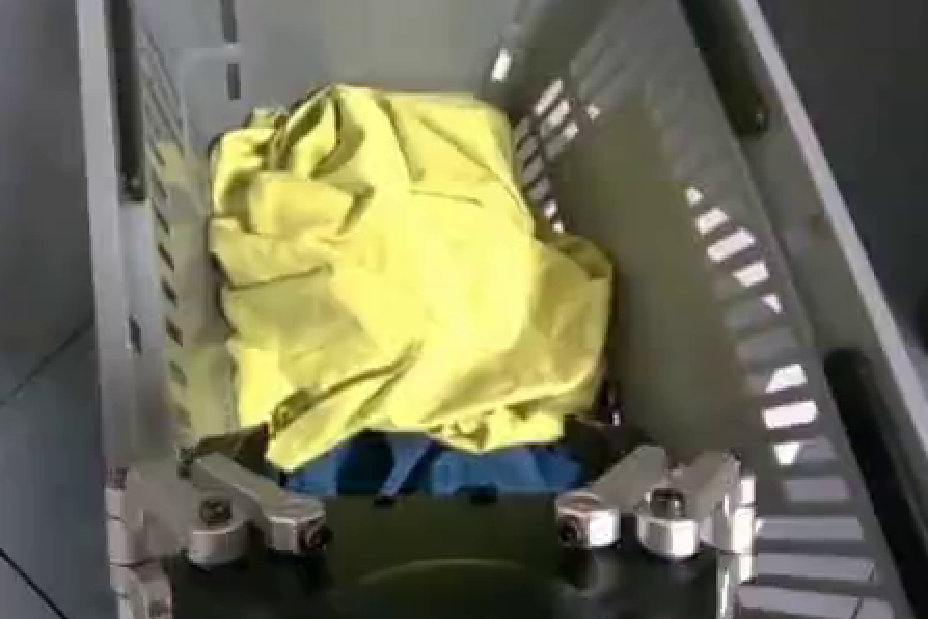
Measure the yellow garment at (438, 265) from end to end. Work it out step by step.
Actual size ~ 23.2 cm
Endpoints: (224, 286), (596, 250)
Apparent size = sqrt((596 - 224)**2 + (286 - 250)**2) = 374 px
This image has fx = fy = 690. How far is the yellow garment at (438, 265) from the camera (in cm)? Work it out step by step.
Distance from the camera = focal length * actual size / apparent size = 690 * 23.2 / 374 = 42.8 cm
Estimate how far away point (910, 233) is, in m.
0.581
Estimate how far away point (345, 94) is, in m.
0.438
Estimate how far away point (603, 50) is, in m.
0.415
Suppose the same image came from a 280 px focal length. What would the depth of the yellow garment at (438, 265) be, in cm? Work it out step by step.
Distance from the camera = focal length * actual size / apparent size = 280 * 23.2 / 374 = 17.4 cm
